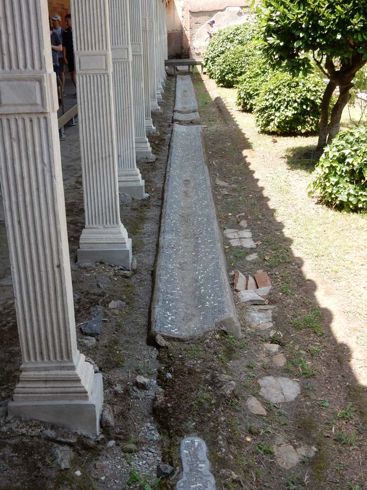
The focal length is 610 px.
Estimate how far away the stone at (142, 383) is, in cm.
271.7
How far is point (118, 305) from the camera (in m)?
3.44
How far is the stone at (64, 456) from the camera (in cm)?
225.0
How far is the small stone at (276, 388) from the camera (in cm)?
269.0
